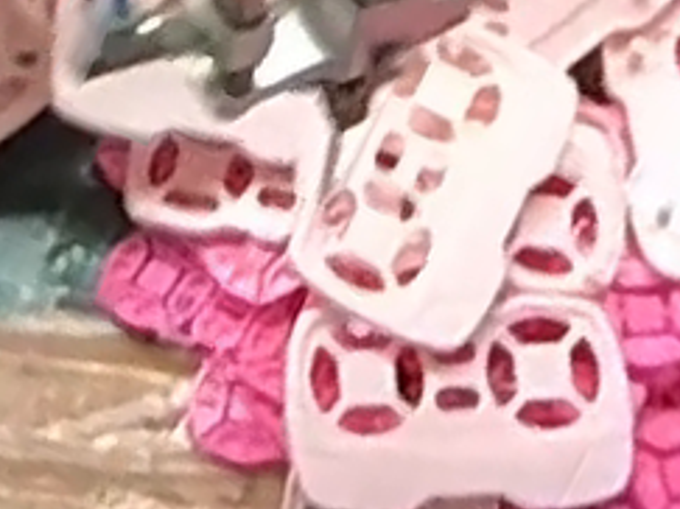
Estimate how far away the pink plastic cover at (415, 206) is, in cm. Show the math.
Edge pixels: (500, 34), (359, 320)
Physical size: about 8.5 cm
Apparent size = sqrt((500 - 359)^2 + (320 - 34)^2) = 319 px
Focal length: about 1670 px
Distance from the camera = focal length * physical size / apparent size = 1670 * 8.5 / 319 = 44.5 cm
